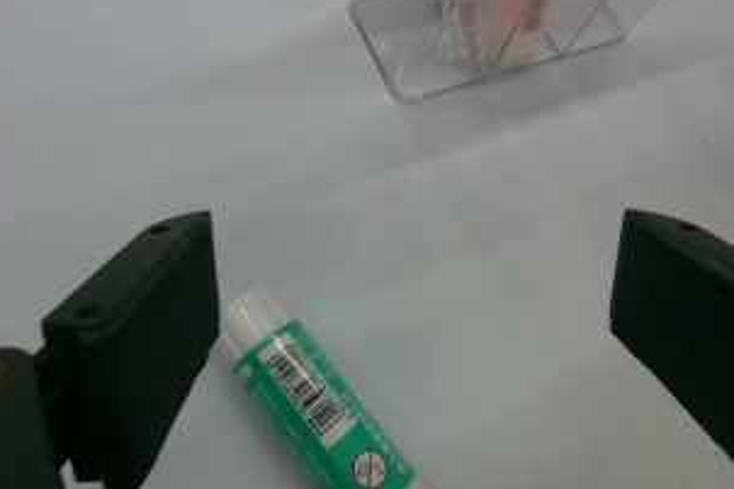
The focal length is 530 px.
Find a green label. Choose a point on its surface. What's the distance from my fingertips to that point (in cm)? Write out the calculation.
Where the fingertips would meet: at (419, 237), depth: about 11.4 cm
Green label: at (341, 443), depth: about 14.3 cm
Ahead = object depth - fingertip depth = 14.3 - 11.4 = 2.9 cm
Right of the fingertips: about -1.9 cm
Down from the fingertips: about 5.8 cm
Straight-line distance = sqrt(ahead^2 + right^2 + down^2) = sqrt(2.9^2 + (-1.9)^2 + 5.8^2) = 6.8 cm
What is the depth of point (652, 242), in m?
0.079
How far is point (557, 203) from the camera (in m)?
0.213
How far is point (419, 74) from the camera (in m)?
0.206
